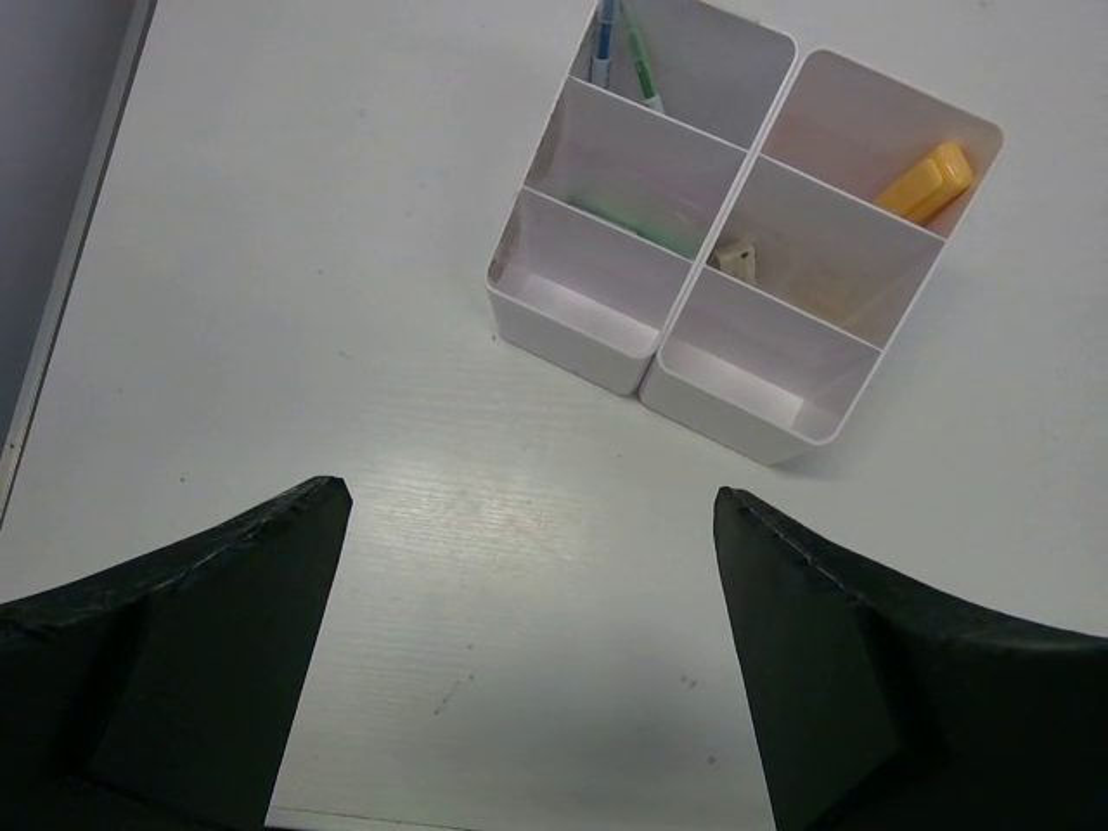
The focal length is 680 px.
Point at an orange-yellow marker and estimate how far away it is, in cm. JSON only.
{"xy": [940, 177], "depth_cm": 30.3}
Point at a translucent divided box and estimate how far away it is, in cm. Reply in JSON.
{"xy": [689, 341], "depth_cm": 40.0}
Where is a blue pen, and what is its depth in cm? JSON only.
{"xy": [606, 47], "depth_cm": 32.7}
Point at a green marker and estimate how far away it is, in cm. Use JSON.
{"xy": [651, 99], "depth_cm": 34.3}
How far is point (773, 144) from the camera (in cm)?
35.7
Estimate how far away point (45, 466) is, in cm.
38.8
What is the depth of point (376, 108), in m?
0.44
